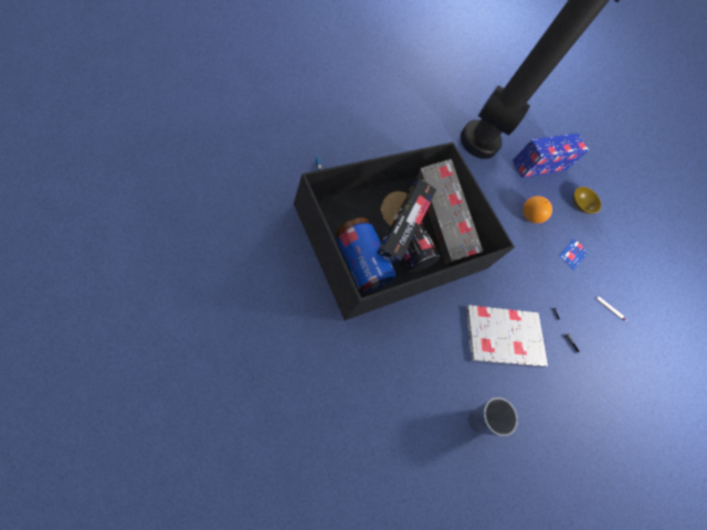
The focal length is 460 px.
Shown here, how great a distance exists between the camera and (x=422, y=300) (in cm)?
104.5

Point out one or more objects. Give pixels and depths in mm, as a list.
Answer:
- box (549,155): 1226 mm
- book (505,337): 1049 mm
- bowl (587,200): 1321 mm

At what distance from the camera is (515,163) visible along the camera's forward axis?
4.286 ft

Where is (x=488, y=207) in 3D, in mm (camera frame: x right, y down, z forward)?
(313, -134, 1059)

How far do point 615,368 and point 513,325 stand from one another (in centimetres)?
29.1

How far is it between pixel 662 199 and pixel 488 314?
808 mm

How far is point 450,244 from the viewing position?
1036mm

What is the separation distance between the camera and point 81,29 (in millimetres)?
1102

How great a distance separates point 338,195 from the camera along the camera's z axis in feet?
3.605

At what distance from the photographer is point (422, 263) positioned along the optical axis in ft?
3.319

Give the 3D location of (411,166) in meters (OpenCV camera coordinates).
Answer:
(0.143, -0.244, 1.127)

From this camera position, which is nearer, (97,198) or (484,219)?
(97,198)

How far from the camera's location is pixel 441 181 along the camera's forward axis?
1051mm

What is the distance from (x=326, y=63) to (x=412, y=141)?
13.01 inches

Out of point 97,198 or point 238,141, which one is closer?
point 97,198

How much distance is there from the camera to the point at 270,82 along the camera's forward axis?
1193mm

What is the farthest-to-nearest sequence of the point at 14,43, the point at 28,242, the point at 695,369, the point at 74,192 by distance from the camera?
the point at 695,369, the point at 14,43, the point at 74,192, the point at 28,242

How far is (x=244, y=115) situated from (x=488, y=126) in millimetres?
632
